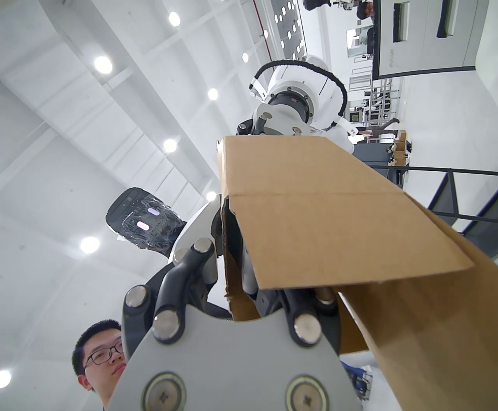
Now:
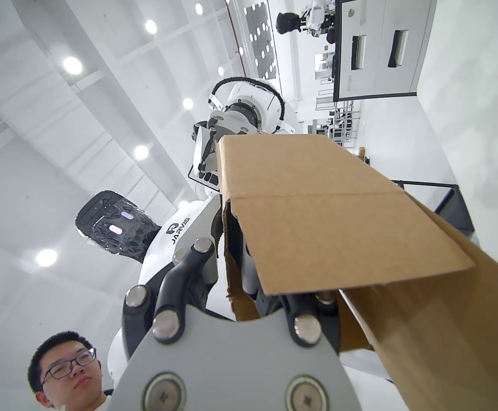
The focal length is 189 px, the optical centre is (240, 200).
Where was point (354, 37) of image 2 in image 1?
[395, 5]
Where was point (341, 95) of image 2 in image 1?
[381, 72]
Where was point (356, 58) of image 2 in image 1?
[399, 29]
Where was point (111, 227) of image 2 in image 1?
[139, 223]
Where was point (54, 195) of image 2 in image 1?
[95, 188]
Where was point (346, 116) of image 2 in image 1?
[383, 96]
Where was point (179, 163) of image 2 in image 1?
[206, 155]
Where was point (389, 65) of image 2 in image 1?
[438, 35]
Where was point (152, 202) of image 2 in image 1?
[181, 194]
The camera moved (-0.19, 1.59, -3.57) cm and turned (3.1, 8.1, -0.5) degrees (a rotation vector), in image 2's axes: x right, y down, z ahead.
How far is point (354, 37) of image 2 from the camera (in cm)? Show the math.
In image 1: (395, 5)
Lens distortion: too large to triangulate
Depth by eye ≈ 59.5 cm
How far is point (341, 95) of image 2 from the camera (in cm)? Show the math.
In image 1: (381, 72)
Lens distortion: too large to triangulate
Depth by eye ≈ 76.8 cm
